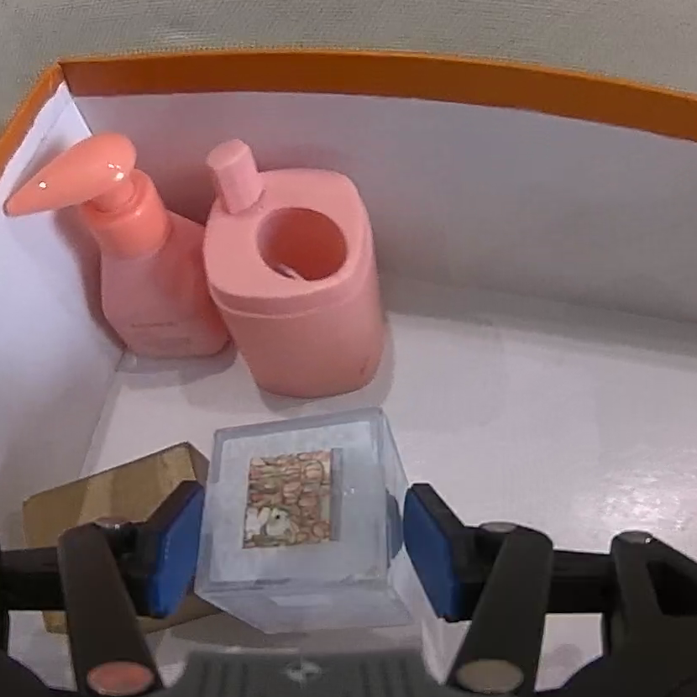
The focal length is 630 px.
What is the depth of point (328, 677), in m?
0.06
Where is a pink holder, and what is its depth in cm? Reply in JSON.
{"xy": [301, 295], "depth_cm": 19.0}
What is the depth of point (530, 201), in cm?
20.0
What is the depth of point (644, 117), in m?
0.16
